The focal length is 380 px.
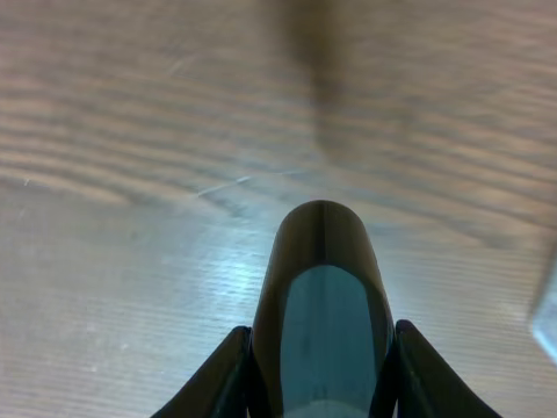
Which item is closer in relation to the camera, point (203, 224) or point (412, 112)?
point (412, 112)

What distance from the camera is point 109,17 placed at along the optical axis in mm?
211

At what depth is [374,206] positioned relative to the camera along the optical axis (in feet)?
0.748

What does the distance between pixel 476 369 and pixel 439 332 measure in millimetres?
43

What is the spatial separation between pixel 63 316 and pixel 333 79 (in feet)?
0.758

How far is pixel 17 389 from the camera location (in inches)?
11.01

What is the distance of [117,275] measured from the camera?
0.252 m

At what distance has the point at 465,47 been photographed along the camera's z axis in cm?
20.0

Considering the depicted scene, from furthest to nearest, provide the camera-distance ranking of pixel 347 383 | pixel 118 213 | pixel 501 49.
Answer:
pixel 118 213, pixel 501 49, pixel 347 383

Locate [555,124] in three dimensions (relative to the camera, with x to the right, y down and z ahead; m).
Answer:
(0.164, -0.050, 0.207)

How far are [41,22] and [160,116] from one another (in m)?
0.077

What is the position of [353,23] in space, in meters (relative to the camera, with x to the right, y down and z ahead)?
(0.041, -0.101, 0.202)

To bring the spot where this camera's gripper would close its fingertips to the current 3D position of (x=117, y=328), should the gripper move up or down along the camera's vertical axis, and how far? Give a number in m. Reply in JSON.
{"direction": "down", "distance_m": 0.046}

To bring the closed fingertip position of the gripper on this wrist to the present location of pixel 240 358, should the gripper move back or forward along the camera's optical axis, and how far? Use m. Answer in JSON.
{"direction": "back", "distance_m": 0.018}

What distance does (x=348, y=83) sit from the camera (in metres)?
0.210

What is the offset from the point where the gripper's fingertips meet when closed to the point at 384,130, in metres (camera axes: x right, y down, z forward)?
(0.054, -0.080, 0.121)

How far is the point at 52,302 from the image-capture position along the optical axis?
26.0 cm

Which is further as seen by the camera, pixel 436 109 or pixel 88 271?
pixel 88 271

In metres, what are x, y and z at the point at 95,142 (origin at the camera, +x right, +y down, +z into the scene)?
(-0.106, -0.039, 0.230)

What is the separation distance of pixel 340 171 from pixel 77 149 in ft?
0.510

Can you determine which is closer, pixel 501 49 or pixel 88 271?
pixel 501 49

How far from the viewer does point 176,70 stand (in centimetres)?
21.6

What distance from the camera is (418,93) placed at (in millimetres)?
209

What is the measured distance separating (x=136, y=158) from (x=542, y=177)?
24.6 centimetres

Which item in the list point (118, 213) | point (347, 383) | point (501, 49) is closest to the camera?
point (347, 383)

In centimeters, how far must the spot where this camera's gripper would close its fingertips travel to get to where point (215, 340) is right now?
18.1

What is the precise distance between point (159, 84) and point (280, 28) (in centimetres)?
7.4
